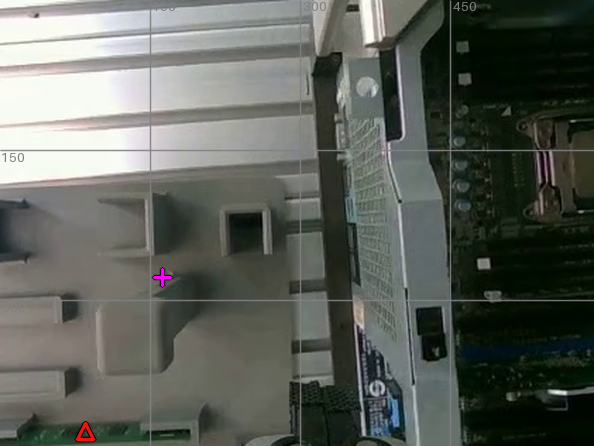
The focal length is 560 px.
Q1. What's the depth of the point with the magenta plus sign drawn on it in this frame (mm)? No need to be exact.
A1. Approximately 365 mm.

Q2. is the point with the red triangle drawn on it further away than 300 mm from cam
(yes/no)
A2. Yes.

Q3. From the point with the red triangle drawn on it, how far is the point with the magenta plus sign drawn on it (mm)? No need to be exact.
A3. Approximately 108 mm.

